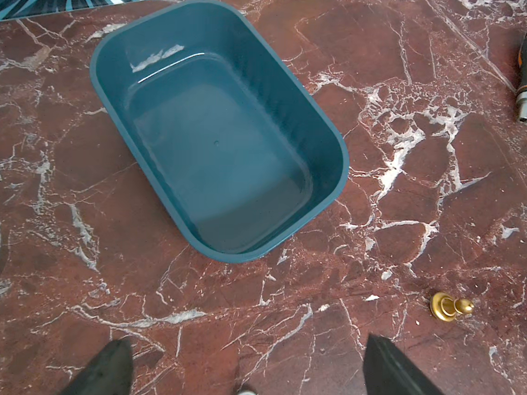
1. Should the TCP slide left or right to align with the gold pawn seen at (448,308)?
Right.
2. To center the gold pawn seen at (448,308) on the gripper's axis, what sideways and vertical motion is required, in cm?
Right by 18.9 cm and down by 15.0 cm.
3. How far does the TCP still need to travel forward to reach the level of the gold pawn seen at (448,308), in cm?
About 14.6 cm.
